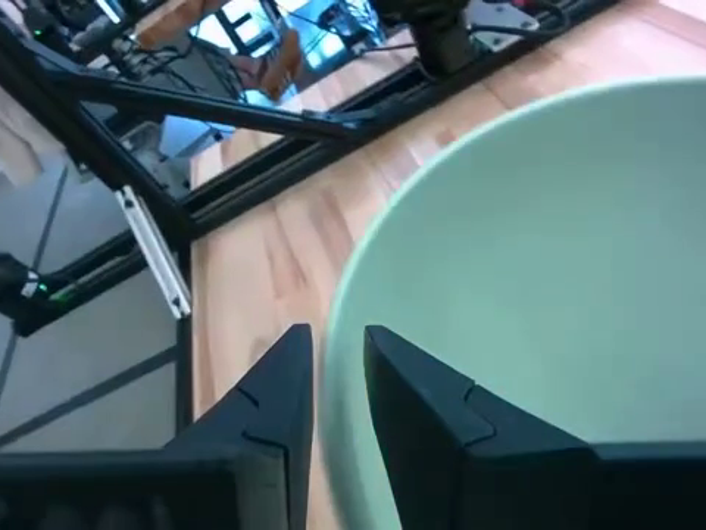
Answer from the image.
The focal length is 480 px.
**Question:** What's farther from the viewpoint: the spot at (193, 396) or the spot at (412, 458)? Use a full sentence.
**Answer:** Of the spot at (193, 396) and the spot at (412, 458), the one with the larger depth is the spot at (193, 396).

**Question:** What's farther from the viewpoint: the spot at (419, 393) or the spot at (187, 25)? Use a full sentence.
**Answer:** Of the spot at (419, 393) and the spot at (187, 25), the one with the larger depth is the spot at (187, 25).

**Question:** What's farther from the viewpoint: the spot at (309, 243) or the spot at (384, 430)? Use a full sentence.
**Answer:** Of the spot at (309, 243) and the spot at (384, 430), the one with the larger depth is the spot at (309, 243).

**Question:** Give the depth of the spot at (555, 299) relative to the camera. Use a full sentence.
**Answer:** The photo places the spot at (555, 299) at a depth of 0.156 metres.

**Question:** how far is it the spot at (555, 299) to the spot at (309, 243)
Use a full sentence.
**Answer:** A string stretched from the spot at (555, 299) to the spot at (309, 243) would measure 0.343 metres.

